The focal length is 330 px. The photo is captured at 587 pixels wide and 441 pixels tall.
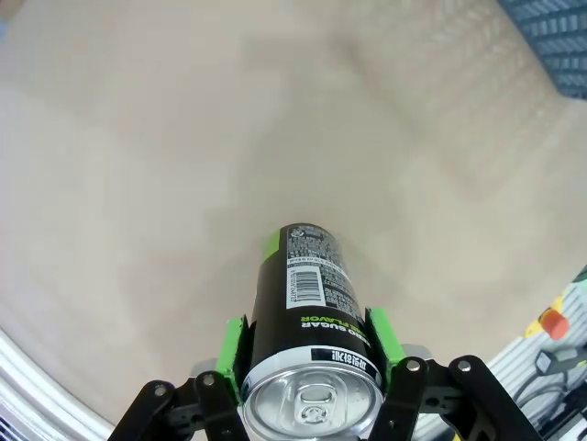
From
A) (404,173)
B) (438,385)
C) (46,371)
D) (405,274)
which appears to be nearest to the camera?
(438,385)

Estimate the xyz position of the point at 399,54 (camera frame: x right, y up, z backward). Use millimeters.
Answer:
(71, 131, -207)

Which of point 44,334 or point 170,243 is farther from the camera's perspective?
point 44,334

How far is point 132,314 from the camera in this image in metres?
0.269

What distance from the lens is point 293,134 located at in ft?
0.736

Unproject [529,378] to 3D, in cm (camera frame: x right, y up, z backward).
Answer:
(46.4, -28.4, -51.6)

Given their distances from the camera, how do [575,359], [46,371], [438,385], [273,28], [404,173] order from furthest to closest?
[575,359] → [46,371] → [404,173] → [273,28] → [438,385]

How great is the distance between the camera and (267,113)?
219 millimetres

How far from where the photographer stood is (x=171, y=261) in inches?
9.93

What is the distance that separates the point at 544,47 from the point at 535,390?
2.196 feet

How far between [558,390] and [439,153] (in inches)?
28.18

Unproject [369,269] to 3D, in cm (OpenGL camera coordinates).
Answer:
(5.6, -2.6, -26.2)

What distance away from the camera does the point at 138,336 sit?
0.277 meters

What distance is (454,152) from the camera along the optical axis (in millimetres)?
232

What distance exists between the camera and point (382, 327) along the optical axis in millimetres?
124

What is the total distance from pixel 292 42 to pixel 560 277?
0.346 m

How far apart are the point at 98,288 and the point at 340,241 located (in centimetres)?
21.7

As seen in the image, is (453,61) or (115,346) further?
(115,346)

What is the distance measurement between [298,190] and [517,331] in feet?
0.920

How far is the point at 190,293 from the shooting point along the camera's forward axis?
263mm

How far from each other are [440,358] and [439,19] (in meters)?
0.306

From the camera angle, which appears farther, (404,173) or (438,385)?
(404,173)

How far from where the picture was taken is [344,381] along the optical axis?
103 mm
